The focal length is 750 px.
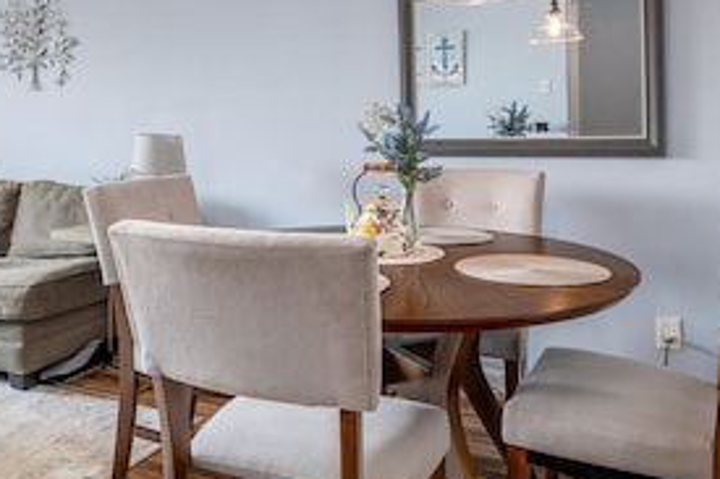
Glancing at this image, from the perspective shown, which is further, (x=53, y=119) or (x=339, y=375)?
(x=53, y=119)

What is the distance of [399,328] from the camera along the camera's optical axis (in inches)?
60.0

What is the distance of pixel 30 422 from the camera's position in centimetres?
282

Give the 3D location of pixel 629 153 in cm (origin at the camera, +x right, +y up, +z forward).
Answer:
(102, 35, 293)

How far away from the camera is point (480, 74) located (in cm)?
311

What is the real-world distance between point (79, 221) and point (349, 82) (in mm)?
1561

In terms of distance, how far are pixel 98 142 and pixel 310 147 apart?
1.32m

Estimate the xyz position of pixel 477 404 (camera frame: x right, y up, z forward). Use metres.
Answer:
(0.33, -0.45, 2.26)

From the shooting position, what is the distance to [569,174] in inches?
121

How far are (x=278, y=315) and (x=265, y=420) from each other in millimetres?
380

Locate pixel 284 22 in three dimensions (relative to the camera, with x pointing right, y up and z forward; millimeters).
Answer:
(-367, 1041, 3428)

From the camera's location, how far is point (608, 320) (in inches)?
121

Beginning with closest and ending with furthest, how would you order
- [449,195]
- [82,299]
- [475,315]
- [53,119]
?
1. [475,315]
2. [449,195]
3. [82,299]
4. [53,119]

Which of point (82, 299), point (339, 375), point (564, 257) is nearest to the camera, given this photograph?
point (339, 375)

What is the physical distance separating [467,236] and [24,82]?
2.94 meters

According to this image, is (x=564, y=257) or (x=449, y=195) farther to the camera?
(x=449, y=195)

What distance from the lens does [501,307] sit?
63.9 inches

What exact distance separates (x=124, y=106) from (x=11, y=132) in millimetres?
848

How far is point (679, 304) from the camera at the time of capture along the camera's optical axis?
2976mm

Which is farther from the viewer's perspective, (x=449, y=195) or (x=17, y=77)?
(x=17, y=77)

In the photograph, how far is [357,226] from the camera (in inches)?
86.5

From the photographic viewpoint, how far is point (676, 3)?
2800 mm

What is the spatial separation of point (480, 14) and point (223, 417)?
6.89 ft
